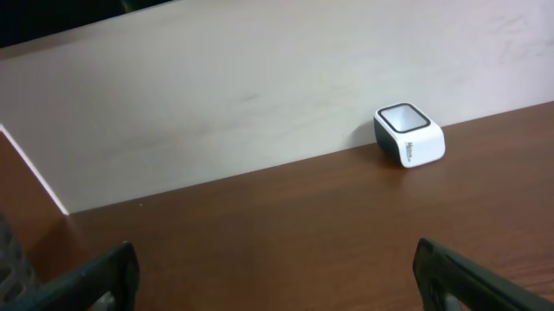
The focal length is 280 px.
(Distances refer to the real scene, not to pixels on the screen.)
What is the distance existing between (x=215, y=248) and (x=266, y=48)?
1.295ft

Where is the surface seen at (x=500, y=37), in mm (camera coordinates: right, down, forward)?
(457, -244, 571)

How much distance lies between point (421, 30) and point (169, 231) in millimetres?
635

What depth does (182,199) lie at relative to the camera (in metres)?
0.633

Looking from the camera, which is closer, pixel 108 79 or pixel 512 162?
pixel 512 162

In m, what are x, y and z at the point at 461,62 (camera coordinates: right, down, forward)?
(0.389, -0.199, 0.590)

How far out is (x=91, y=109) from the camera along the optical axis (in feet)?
2.010

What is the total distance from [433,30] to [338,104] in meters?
0.236

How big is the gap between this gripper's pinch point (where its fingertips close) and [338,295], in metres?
0.274

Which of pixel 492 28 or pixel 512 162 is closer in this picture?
pixel 512 162

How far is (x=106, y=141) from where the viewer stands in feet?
2.109

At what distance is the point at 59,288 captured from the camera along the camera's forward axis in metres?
0.064

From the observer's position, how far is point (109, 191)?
694 mm

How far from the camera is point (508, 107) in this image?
0.633 meters

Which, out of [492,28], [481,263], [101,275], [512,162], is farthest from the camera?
[492,28]

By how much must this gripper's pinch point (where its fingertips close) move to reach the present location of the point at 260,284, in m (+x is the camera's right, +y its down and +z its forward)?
(-0.022, 0.135, 0.272)

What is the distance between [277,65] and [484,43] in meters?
0.430

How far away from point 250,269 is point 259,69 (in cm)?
39.3

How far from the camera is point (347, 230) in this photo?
41.9 cm

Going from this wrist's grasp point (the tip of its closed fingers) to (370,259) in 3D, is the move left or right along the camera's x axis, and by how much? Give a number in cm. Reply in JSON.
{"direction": "right", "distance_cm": 12.1}

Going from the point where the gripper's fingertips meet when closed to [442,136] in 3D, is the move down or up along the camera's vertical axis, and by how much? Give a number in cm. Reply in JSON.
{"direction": "up", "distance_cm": 6.9}

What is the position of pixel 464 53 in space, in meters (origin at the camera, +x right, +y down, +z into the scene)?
(0.390, -0.216, 0.583)

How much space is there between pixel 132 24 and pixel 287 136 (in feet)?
1.273

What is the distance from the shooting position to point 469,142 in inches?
22.13

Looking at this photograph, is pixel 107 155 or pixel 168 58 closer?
pixel 168 58

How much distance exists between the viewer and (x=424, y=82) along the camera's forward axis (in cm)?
60.5

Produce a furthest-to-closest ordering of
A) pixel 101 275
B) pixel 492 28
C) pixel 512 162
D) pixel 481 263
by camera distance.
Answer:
pixel 492 28
pixel 512 162
pixel 481 263
pixel 101 275
